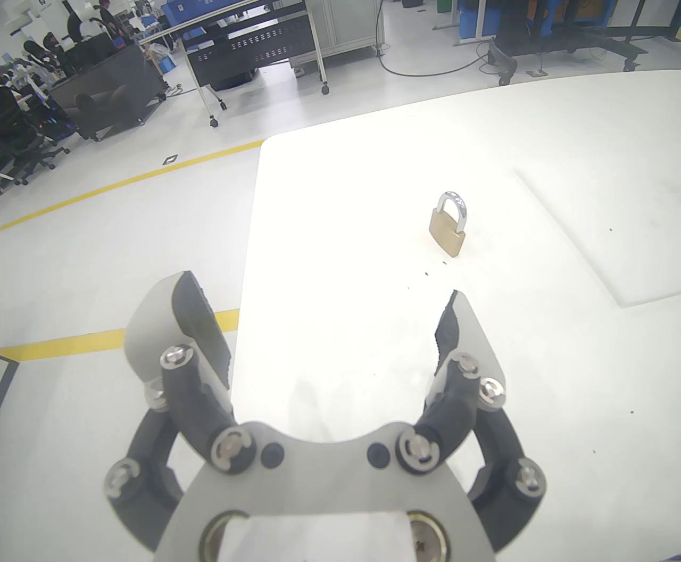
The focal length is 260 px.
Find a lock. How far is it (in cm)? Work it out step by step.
Pixel: (449, 226)
Opposite edges: (443, 249), (455, 193)
Span in the image = sqrt((455 - 443)**2 + (249 - 193)**2) = 57 px
Actual span ~ 6.0 cm
Distance from the camera = focal length * actual span / span in the image = 260 * 6.0 / 57 = 27.4 cm
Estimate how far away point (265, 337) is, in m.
0.264
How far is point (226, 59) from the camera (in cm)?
217.7
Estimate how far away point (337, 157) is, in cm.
40.5
